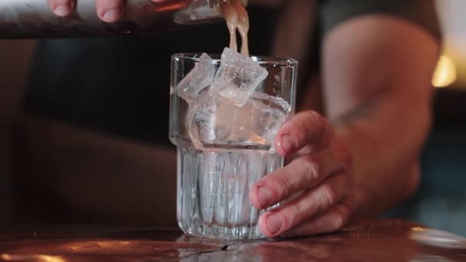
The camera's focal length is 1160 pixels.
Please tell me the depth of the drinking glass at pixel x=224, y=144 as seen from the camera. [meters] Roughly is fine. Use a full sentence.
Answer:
In this image, the depth of the drinking glass at pixel x=224, y=144 is roughly 0.76 m.
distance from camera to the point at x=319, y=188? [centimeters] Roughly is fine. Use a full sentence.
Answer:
The camera is separated from the point at x=319, y=188 by 81 cm.
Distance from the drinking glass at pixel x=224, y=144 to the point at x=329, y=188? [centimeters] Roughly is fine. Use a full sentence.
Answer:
The point at x=329, y=188 and the drinking glass at pixel x=224, y=144 sit about 10 cm from each other.
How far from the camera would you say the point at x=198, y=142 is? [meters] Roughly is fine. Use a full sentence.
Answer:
The point at x=198, y=142 has a depth from the camera of 0.76 m.
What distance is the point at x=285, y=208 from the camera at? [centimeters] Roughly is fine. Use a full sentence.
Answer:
Relative to the camera, the point at x=285, y=208 sits at a depth of 78 cm.
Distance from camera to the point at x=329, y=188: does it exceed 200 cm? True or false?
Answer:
false
